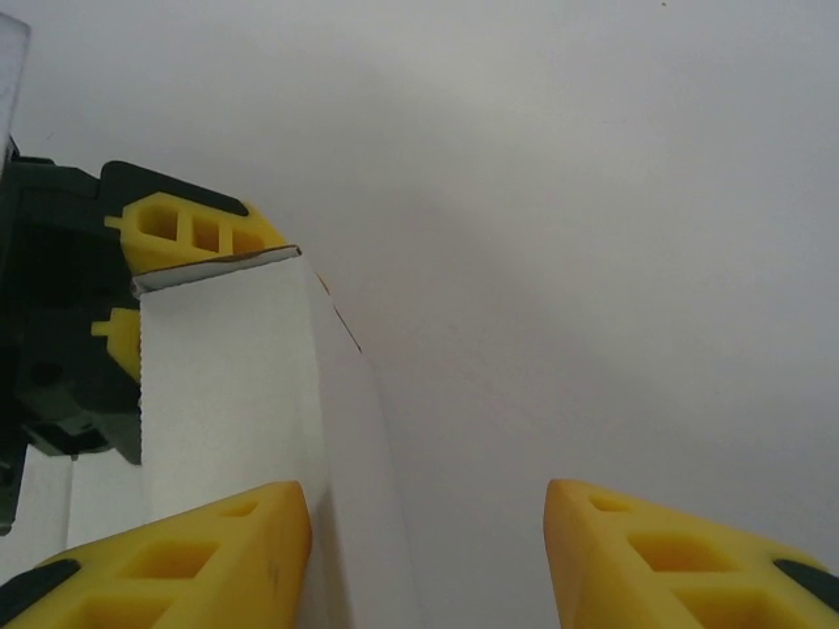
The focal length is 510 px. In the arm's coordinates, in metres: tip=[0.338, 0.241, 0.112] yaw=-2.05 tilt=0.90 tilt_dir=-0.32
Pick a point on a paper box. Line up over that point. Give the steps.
Paper box: at (224, 380)
Where the gripper would land: (480, 524)
Error right in the picture ≈ -0.046 m
Error up in the picture ≈ 0.027 m
Picture right, in the arm's axes = (cos(yaw), sin(yaw)) = (cos(-2.05), sin(-2.05)) = (-0.461, -0.887)
Picture up, in the arm's axes = (-sin(yaw), cos(yaw)) = (0.887, -0.461)
Move = error right × picture right + error up × picture up = -0.046 × (-0.461, -0.887) + 0.027 × (0.887, -0.461) = (0.045, 0.028) m
Goal = tip + move = (0.338, 0.241) + (0.045, 0.028) = (0.383, 0.269) m
Distance to move = √(0.045² + 0.028²) = 0.053 m
Lined up before moving (within 0.02 m)? 0.053 ≥ 0.02, so no
